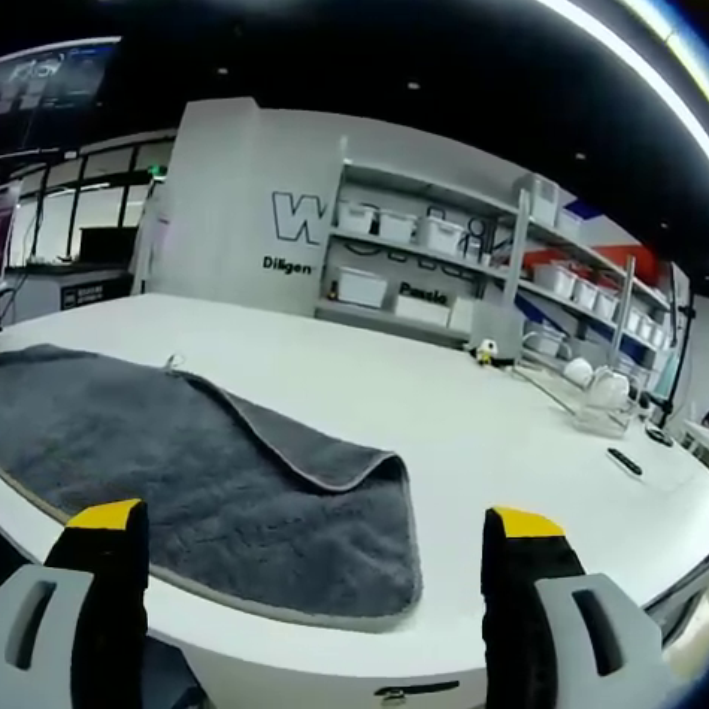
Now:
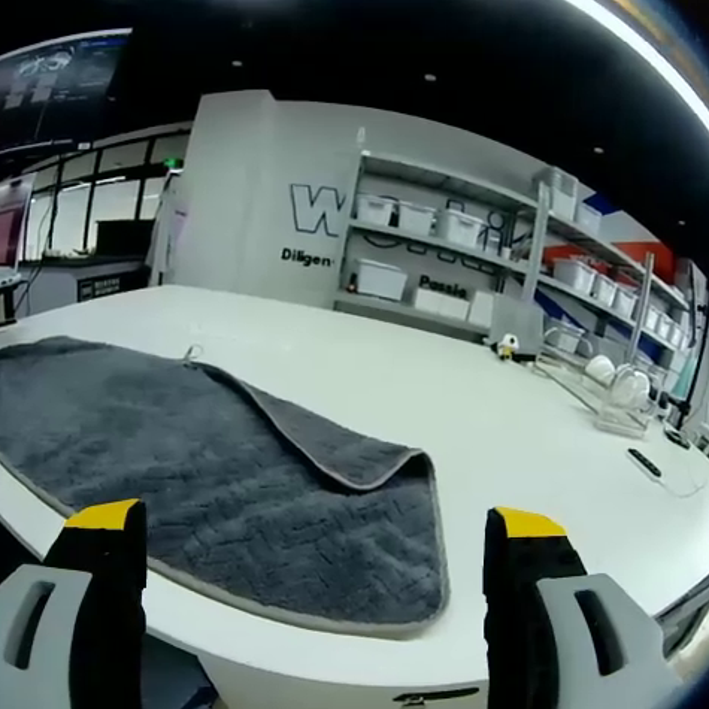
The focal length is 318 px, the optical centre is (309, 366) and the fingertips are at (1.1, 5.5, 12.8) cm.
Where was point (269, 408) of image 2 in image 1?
[247, 414]
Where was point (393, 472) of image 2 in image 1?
[366, 474]
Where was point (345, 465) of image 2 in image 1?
[320, 467]
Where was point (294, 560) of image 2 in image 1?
[271, 557]
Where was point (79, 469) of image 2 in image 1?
[66, 473]
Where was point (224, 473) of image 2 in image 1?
[204, 476]
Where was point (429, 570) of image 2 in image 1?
[402, 567]
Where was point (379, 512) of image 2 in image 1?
[353, 512]
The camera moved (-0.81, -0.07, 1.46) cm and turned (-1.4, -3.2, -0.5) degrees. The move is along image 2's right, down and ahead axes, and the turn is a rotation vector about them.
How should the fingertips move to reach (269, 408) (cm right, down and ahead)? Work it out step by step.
Match in image 1: (247, 414)
Lens distortion: small
Without the rotation = (247, 414) rotated by (1.4, 3.2, 0.5) degrees = (265, 405)
Parallax in x = 265 - 269 = -4 px, too small to triangulate
Depth by eye ≈ 38.3 cm
Right of the camera = (x - centre x) * depth / focal length = (269 - 309) * 38.3 / 318 = -4.8 cm
Down from the camera = (y - centre y) * depth / focal length = (408 - 366) * 38.3 / 318 = 5.1 cm
Offset = (right, down, depth) - fingertips = (-4.8, 5.1, 38.3) - (1.1, 5.5, 12.8) = (-5.9, -0.4, 25.5) cm
Would the fingertips close on that exact spot? no
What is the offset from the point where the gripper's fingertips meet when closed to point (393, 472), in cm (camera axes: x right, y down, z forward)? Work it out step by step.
Match in image 1: (366, 474)
Lens distortion: too large to triangulate
Depth by eye ≈ 29.1 cm
Right of the camera ≈ 8.2 cm
Down from the camera ≈ 10.4 cm
Offset = (right, down, depth) - fingertips = (8.2, 10.4, 29.1) - (1.1, 5.5, 12.8) = (7.1, 4.9, 16.3) cm
Would the fingertips close on that exact spot? no
